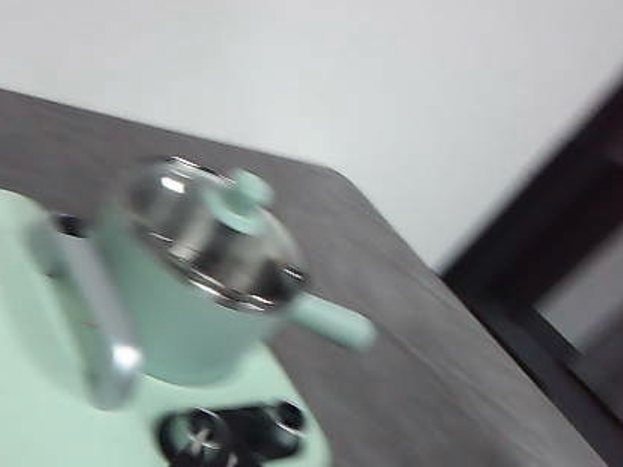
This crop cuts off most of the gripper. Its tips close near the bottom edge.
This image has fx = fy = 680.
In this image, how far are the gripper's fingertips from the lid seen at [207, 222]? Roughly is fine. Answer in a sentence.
The lid seen at [207, 222] is located 14 inches from the end effector's fingertips.

